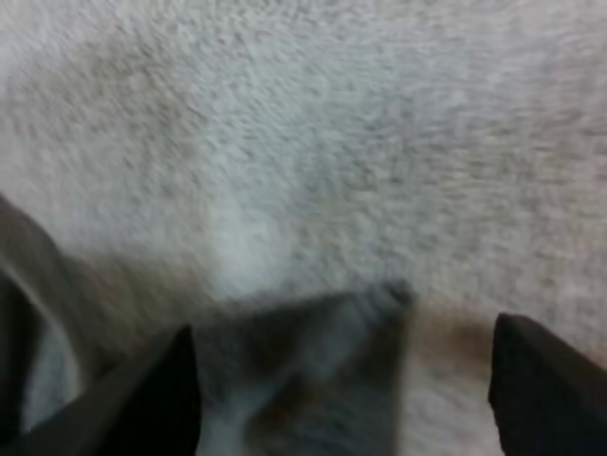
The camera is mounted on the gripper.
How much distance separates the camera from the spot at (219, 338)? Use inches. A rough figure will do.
approx. 6 inches
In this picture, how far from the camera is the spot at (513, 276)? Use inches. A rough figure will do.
approx. 5 inches
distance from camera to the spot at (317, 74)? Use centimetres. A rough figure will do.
approx. 13 centimetres
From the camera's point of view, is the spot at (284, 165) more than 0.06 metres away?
yes
